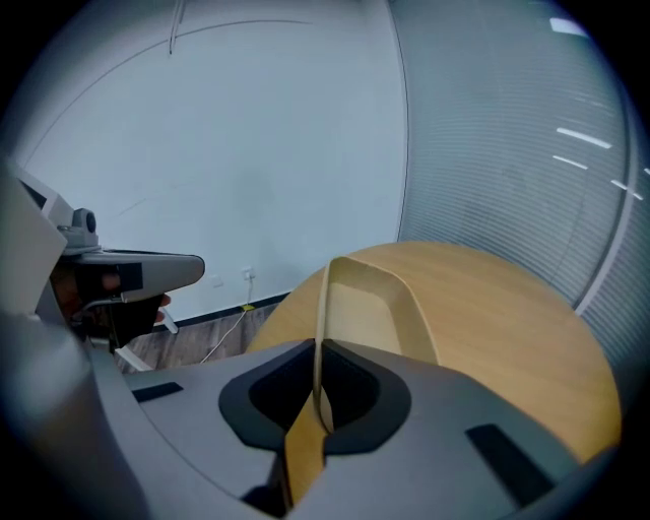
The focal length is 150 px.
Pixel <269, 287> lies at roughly 1144 millimetres from the camera.
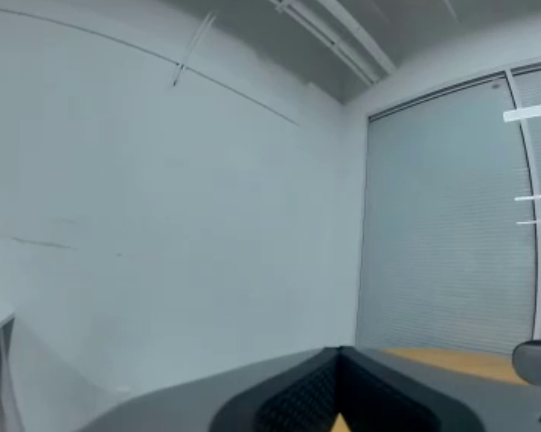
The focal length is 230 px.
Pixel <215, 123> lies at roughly 1261 millimetres from the camera.
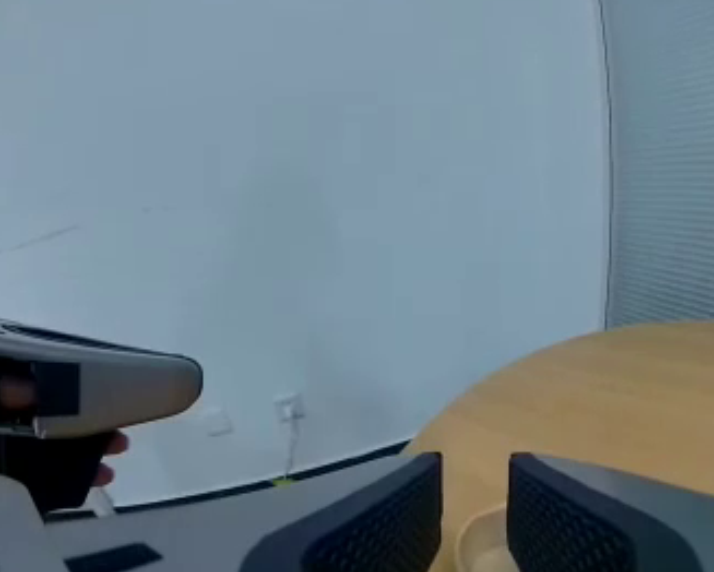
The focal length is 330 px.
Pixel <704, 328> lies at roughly 349 millimetres from the camera.
